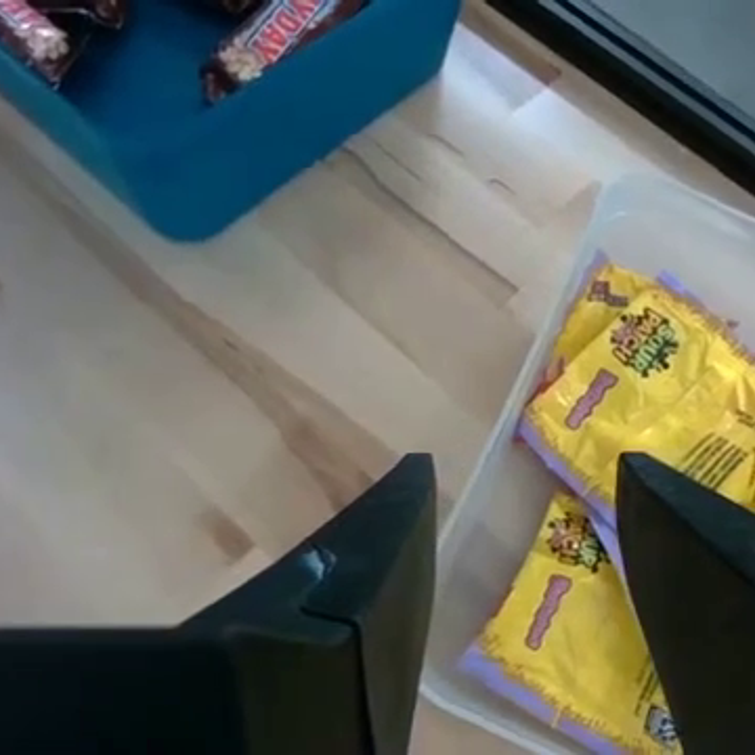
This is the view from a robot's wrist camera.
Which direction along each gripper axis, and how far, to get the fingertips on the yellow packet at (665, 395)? 2.2 in to the right; 1.4 in down; 5.1 in forward
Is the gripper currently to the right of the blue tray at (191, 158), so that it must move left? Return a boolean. true
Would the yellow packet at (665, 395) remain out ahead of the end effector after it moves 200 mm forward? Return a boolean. false
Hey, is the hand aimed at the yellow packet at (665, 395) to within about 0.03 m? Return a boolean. false
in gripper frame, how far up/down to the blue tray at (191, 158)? 1.7 in up
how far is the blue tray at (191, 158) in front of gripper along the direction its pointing about 5.9 in
